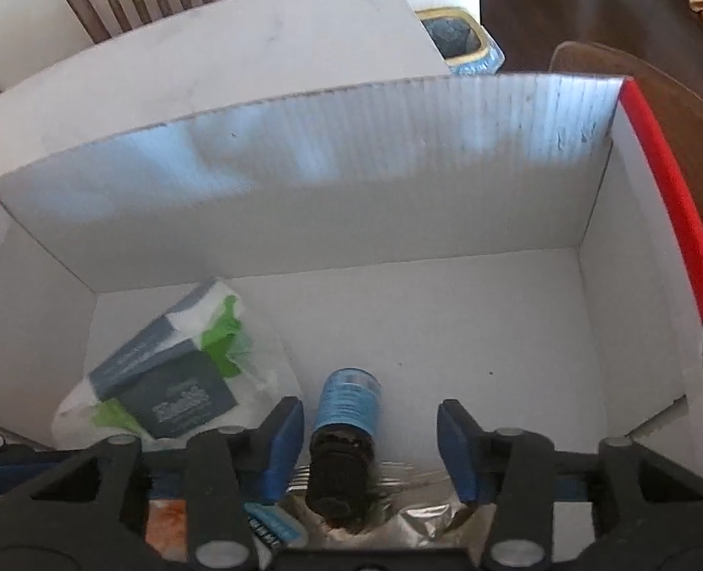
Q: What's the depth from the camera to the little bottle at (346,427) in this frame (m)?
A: 0.174 metres
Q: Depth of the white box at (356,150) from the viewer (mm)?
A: 179 millimetres
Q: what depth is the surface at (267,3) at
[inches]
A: 15.9 inches
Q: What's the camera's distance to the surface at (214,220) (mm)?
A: 217 millimetres
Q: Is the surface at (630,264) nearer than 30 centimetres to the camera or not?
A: Yes
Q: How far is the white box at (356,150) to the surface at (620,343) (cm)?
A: 12.4 centimetres
